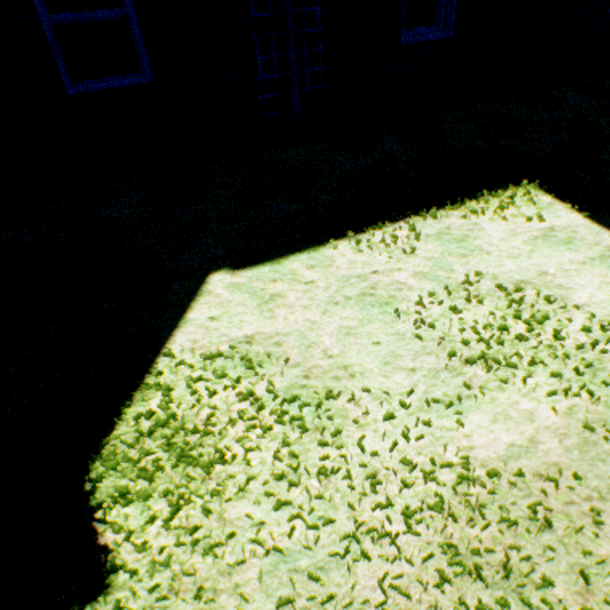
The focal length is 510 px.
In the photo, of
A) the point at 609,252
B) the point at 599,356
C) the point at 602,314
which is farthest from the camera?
the point at 609,252

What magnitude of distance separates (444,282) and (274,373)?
2164 mm

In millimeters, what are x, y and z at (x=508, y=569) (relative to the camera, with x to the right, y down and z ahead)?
(1318, 1725, 3085)

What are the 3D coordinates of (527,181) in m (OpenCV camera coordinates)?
(3.21, -1.76, 7.11)

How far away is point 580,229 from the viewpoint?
6.11 meters

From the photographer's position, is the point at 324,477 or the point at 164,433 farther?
the point at 164,433

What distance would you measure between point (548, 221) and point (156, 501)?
5468 mm

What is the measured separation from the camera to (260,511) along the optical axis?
3661 mm

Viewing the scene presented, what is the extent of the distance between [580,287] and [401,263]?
200 cm

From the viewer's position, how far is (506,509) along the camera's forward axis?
3.41m

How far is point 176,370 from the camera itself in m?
4.72

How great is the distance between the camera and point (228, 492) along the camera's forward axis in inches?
150

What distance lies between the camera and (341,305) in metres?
5.29

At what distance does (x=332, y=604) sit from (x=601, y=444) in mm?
2429

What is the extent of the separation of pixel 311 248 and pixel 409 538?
3554mm

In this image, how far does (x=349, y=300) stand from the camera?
5.35 metres

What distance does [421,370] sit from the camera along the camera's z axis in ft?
14.9

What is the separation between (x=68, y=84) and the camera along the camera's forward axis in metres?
7.02

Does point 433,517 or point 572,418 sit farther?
point 572,418

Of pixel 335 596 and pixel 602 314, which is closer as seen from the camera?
pixel 335 596

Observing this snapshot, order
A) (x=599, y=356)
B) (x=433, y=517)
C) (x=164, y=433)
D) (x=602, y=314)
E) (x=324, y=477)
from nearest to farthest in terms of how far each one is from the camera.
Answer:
(x=433, y=517) < (x=324, y=477) < (x=164, y=433) < (x=599, y=356) < (x=602, y=314)

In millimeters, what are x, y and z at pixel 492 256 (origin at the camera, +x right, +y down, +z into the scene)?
(2197, -551, 5780)

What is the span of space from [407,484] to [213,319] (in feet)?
8.44
